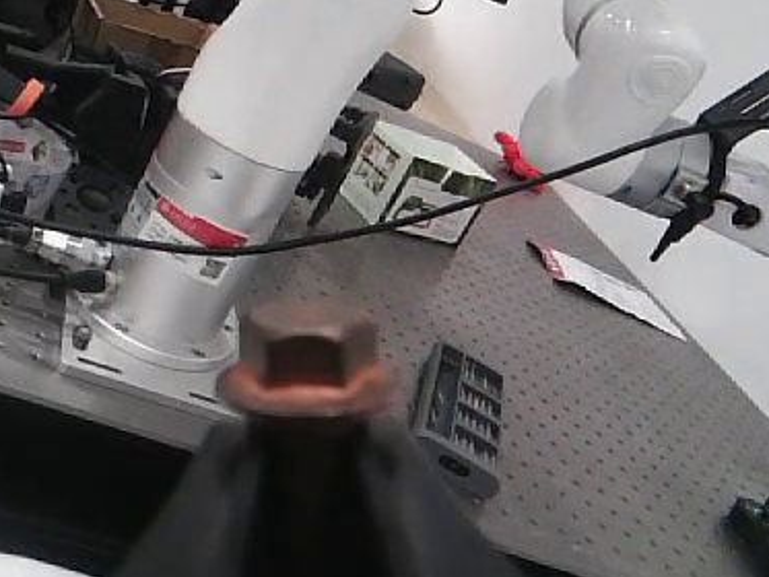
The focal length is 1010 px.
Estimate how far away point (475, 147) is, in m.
1.799
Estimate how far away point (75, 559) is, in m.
0.589
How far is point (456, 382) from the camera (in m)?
0.821
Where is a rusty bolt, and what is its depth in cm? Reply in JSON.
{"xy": [306, 363], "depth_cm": 11.0}
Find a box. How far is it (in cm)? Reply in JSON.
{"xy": [407, 174], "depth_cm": 112.4}
